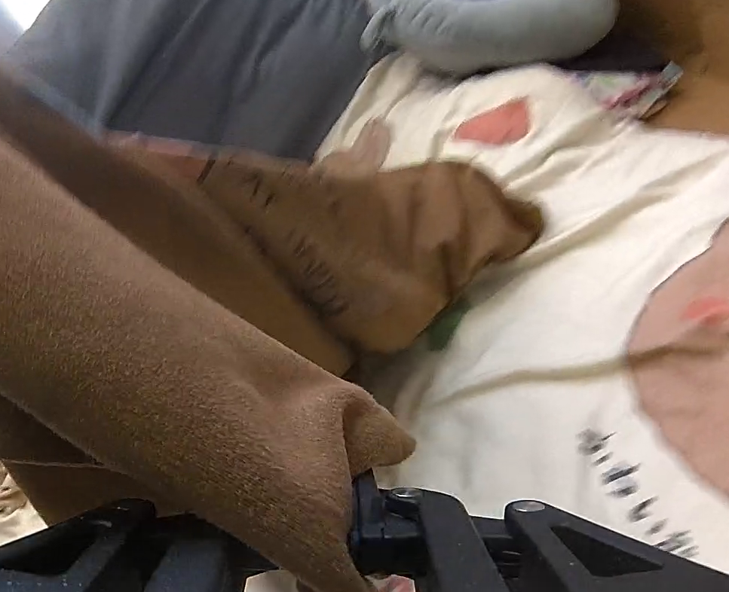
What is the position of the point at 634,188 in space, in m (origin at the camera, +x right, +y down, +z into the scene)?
(0.215, -0.088, 0.412)

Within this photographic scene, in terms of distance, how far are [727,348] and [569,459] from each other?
0.385 ft

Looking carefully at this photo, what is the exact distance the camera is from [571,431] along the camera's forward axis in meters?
0.302

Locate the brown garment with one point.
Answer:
(51, 275)

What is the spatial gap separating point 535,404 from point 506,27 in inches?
15.07

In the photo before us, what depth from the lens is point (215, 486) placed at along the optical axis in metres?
0.081

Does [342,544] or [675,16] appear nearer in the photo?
[342,544]

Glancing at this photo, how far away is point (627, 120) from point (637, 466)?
0.373 m

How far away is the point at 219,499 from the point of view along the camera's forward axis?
0.266 ft

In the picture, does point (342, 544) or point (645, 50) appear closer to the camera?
point (342, 544)

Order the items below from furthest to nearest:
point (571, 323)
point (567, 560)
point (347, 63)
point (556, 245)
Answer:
point (347, 63) → point (556, 245) → point (571, 323) → point (567, 560)

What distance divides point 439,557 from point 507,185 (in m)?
0.450

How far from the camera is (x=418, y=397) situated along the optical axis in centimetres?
38.0

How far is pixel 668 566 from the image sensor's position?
0.064 m

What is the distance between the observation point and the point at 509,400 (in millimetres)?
340

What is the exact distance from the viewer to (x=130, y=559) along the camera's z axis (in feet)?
0.230

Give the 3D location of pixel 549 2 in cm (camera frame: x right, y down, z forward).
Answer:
(19.1, -30.2, 50.5)

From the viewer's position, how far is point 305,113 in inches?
25.57
